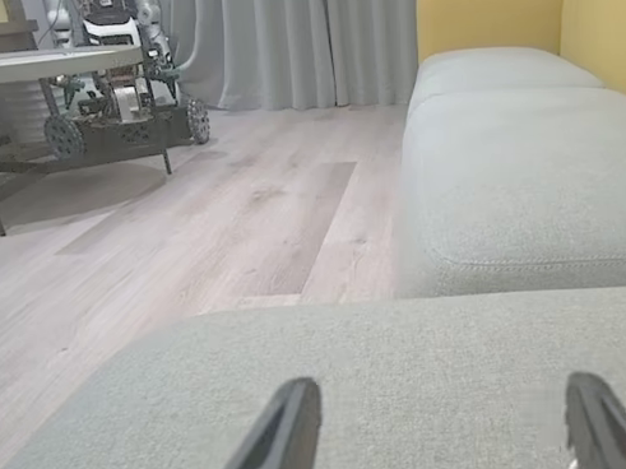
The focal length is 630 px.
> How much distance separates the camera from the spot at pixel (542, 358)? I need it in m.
0.363 metres
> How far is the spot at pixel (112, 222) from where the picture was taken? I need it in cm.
212.6 centimetres
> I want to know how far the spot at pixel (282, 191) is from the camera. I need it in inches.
89.3 inches
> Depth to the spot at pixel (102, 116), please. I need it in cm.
309.1 centimetres
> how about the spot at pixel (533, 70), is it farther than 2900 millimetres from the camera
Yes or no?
No
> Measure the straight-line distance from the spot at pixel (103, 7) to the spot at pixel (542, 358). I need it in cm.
289.3 centimetres
